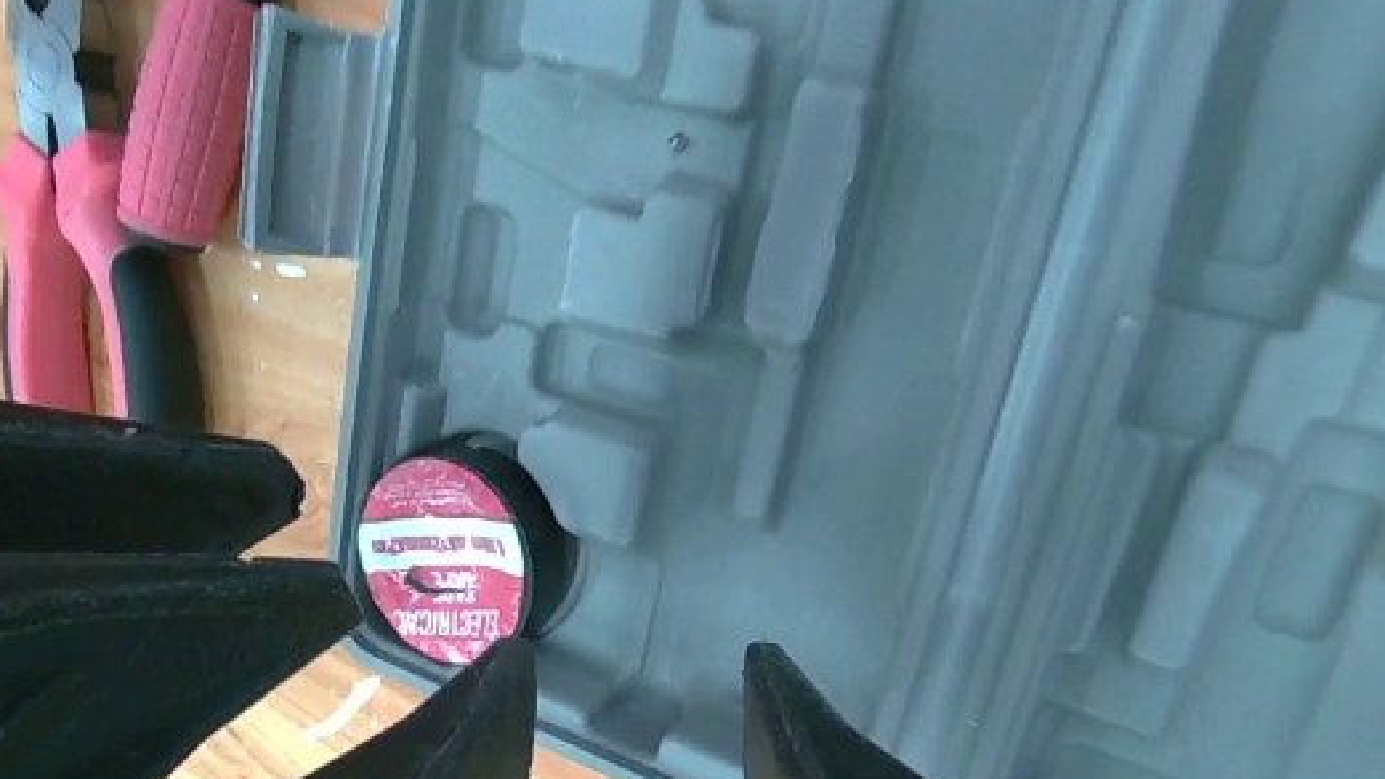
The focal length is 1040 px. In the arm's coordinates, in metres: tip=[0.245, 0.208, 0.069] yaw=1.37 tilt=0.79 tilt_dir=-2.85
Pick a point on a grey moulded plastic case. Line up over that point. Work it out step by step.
Grey moulded plastic case: pixel (998, 307)
Going straight down, the gripper lands at: (762, 592)
Offset right in the picture ≈ 0.042 m
Offset up in the picture ≈ 0.051 m
Picture right, in the arm's axes = (cos(yaw), sin(yaw)) = (cos(1.37), sin(1.37)) = (0.199, 0.980)
Picture up, in the arm's axes = (-sin(yaw), cos(yaw)) = (-0.980, 0.199)
Move = offset right × picture right + offset up × picture up = 0.042 × (0.199, 0.980) + 0.051 × (-0.980, 0.199) = (-0.042, 0.051) m
Goal = tip + move = (0.245, 0.208) + (-0.042, 0.051) = (0.203, 0.259) m
Length of the move = √((-0.042)² + 0.051²) = 0.066 m
Lined up before the move (within 0.02 m)? 0.066 ≥ 0.02, so no
